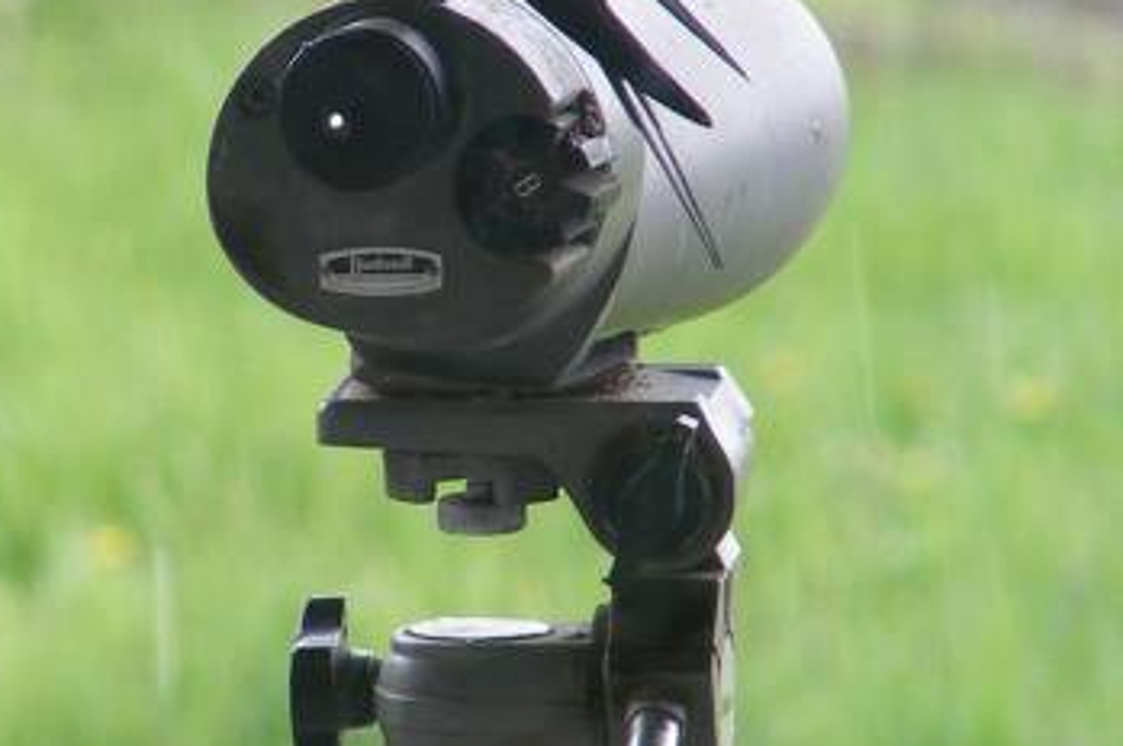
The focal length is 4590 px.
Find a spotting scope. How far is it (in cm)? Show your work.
Location: (519, 165)
Endpoints: (210, 197), (841, 139)
Span in the image = sqrt((841 - 210)**2 + (197 - 139)**2) = 634 px
Real span ~ 14.1 cm
Distance from the camera = focal length * real span / span in the image = 4590 * 14.1 / 634 = 102.1 cm
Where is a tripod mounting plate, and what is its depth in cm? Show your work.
Location: (571, 448)
Endpoints: (320, 435), (741, 471)
Span in the image = sqrt((741 - 320)**2 + (471 - 435)**2) = 423 px
Real span ~ 9.9 cm
Distance from the camera = focal length * real span / span in the image = 4590 * 9.9 / 423 = 107.4 cm
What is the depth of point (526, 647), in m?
1.096
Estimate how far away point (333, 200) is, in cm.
101.5
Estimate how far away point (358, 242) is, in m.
1.019
